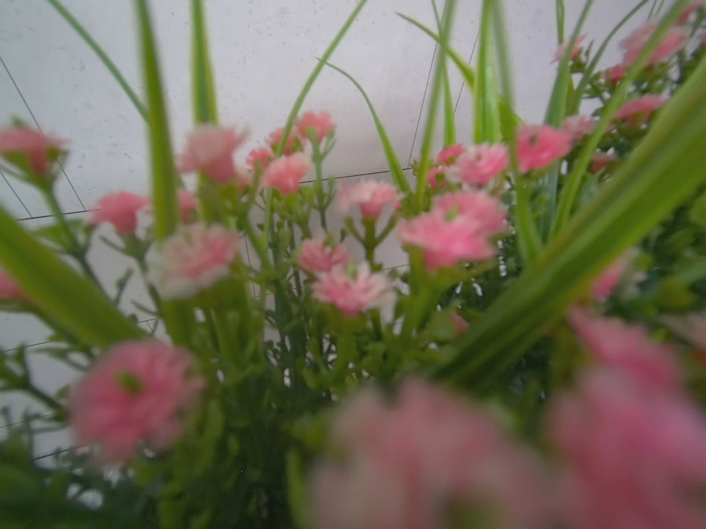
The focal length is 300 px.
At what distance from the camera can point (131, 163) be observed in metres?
0.233

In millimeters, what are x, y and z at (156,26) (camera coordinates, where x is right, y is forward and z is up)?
(-130, 186, 147)

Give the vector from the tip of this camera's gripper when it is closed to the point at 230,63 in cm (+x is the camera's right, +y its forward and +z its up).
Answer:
(-8.2, 12.0, 19.1)

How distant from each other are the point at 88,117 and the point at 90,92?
18 millimetres

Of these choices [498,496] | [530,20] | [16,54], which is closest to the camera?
[498,496]

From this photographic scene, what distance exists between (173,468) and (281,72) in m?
0.249

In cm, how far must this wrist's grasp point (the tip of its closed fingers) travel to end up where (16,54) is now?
28.8

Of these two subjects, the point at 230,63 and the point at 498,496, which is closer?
the point at 498,496

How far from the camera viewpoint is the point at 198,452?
0.069 meters

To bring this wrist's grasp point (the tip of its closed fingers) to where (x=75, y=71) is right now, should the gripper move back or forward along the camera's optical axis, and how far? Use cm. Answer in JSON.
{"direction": "forward", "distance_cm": 9.5}

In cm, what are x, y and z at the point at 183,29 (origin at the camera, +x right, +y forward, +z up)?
(-11.5, 19.3, 14.9)

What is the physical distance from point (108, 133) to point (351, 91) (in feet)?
0.651

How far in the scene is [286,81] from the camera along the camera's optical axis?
23.6cm

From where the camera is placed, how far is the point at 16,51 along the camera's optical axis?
0.173 meters

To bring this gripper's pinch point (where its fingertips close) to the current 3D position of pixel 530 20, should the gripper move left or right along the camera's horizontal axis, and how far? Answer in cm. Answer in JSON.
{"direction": "right", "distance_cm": 15.6}

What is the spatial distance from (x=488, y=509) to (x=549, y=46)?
364mm

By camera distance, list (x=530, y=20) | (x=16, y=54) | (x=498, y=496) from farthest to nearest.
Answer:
(x=530, y=20) > (x=16, y=54) > (x=498, y=496)

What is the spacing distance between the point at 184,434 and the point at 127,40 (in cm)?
24.2

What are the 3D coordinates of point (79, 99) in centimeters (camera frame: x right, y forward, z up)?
(-19.9, 19.8, 11.2)

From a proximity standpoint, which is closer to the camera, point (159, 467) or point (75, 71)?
point (159, 467)

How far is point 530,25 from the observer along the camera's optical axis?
27.2cm

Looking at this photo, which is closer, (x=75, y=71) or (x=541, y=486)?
(x=541, y=486)

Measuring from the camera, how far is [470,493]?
0.048 metres

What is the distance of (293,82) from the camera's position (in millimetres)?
238

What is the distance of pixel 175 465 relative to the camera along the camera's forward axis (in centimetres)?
6.6

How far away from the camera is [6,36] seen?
0.168m

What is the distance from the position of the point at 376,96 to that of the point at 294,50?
79mm
